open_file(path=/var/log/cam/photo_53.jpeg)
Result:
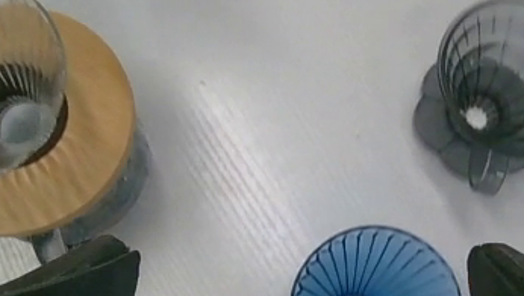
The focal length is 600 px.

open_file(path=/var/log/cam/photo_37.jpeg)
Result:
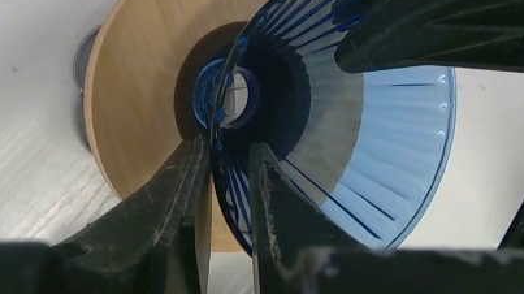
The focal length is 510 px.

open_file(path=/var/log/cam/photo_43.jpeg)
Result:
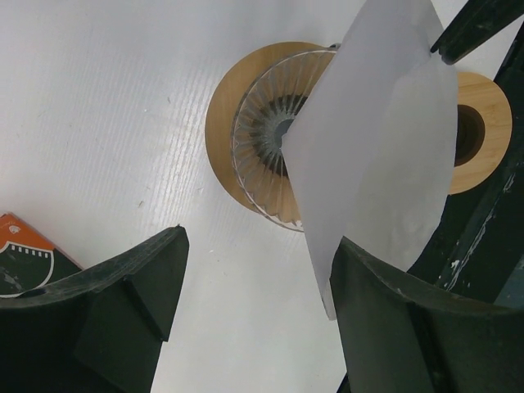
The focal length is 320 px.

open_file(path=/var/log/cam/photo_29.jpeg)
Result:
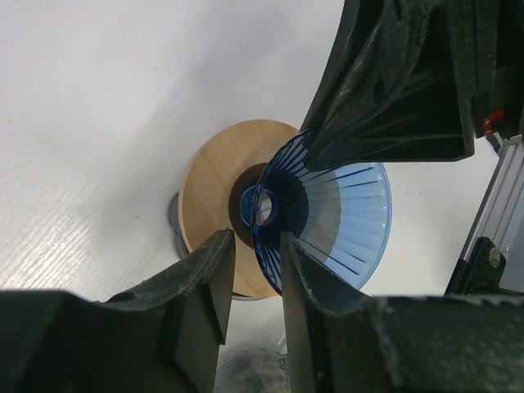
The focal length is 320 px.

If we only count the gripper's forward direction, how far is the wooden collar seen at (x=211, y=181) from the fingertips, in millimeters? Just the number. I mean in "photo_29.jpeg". 51
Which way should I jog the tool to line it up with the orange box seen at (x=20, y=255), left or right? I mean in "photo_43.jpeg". left
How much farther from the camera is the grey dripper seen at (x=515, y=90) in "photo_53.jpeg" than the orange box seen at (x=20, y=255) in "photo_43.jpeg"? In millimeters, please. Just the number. 121
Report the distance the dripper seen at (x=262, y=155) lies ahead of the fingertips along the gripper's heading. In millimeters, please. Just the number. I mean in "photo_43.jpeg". 78
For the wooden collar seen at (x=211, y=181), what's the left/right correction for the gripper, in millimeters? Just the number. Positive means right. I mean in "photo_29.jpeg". -29
